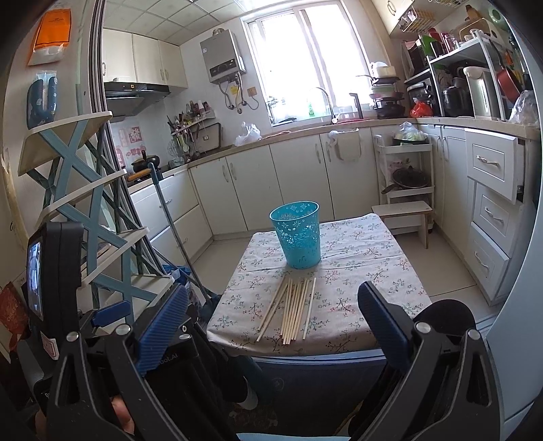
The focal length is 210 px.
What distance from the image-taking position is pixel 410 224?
1.077 metres

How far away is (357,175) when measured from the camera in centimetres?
139.0

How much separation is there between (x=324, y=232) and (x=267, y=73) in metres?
1.804

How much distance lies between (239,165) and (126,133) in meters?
1.247

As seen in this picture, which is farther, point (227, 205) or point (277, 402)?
point (227, 205)

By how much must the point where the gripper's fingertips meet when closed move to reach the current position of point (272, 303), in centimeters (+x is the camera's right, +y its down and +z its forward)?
(-0.4, 14.4, 34.6)

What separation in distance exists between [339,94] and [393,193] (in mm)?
1152

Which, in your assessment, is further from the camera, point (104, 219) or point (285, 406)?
point (104, 219)

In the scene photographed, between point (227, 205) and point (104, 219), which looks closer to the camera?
point (104, 219)

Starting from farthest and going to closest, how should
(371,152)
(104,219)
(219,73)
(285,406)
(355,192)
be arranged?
(219,73) → (355,192) → (371,152) → (104,219) → (285,406)

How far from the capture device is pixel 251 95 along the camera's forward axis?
5.799 ft

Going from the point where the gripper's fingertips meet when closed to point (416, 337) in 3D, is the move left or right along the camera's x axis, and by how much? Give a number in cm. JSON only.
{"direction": "right", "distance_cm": 5.7}

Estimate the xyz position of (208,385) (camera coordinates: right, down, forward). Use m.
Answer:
(-0.116, 0.283, 0.280)

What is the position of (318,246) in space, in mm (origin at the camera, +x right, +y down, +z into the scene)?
(126, 53, 570)

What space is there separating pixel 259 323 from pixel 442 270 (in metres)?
1.053

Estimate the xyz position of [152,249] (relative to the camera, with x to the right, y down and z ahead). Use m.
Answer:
(-0.454, 0.084, 0.689)

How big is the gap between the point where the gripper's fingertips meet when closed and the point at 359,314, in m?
0.332

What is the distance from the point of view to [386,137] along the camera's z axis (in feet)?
3.924

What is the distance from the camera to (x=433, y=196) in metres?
1.087

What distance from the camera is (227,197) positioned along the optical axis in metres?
1.734

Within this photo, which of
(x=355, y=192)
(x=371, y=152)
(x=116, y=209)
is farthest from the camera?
(x=355, y=192)

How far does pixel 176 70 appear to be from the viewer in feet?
5.252

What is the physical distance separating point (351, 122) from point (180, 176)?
4.547 feet

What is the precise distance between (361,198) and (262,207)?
0.793 metres

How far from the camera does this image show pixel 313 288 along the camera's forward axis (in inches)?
19.14

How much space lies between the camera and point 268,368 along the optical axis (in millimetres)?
704

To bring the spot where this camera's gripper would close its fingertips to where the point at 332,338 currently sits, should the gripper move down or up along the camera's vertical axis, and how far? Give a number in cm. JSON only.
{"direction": "down", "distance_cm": 17.5}
